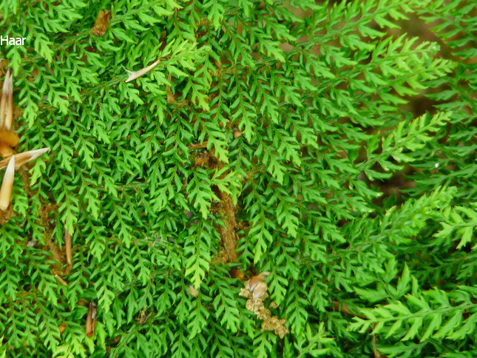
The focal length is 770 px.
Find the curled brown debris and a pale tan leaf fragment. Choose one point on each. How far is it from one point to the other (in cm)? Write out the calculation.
Curled brown debris: at (259, 305), depth ≈ 22.5 cm
Pale tan leaf fragment: at (5, 161), depth ≈ 21.6 cm
Gap in the image plane ≈ 8.4 cm
Depth gap = 22.5 − 21.6 = 0.9 cm
Total distance = √(gap in the image plane² + depth gap²) = √(8.4² + 0.9²) = 8.4 cm
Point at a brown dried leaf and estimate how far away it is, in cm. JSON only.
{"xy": [1, 134], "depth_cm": 21.5}
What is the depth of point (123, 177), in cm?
22.6
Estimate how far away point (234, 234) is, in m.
0.233
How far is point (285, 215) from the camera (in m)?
0.221
